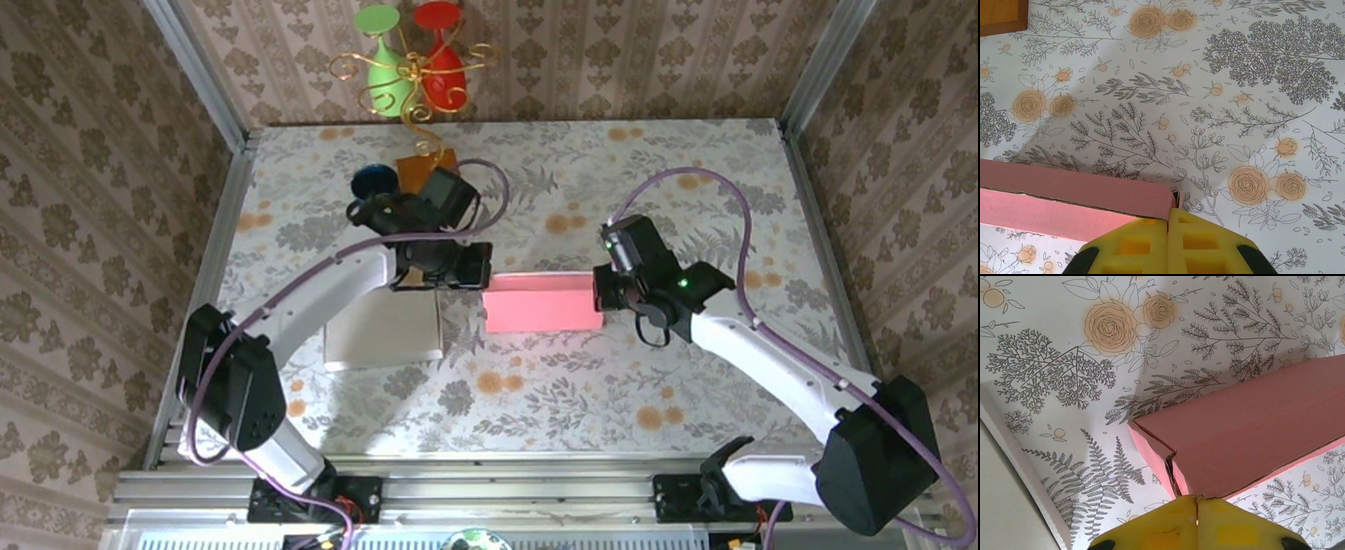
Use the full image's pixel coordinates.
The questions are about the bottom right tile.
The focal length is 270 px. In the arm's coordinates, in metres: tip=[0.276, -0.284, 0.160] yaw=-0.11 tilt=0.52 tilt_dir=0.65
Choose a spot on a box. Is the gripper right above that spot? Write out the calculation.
Box: at (1280, 419)
Going straight down, the gripper lands at: (1170, 479)
Error right in the picture ≈ 0.058 m
Error up in the picture ≈ 0.025 m
Picture right, in the arm's axes = (cos(yaw), sin(yaw)) = (cos(-0.11), sin(-0.11)) = (0.994, -0.110)
Picture up, in the arm's axes = (-sin(yaw), cos(yaw)) = (0.110, 0.994)
Move = error right × picture right + error up × picture up = 0.058 × (0.994, -0.110) + 0.025 × (0.110, 0.994) = (0.060, 0.018) m
Target = tip + move = (0.276, -0.284) + (0.060, 0.018) = (0.336, -0.266) m
Distance to move = √(0.060² + 0.018²) = 0.063 m
Lined up (within 0.02 m)? 0.063 ≥ 0.02, so no
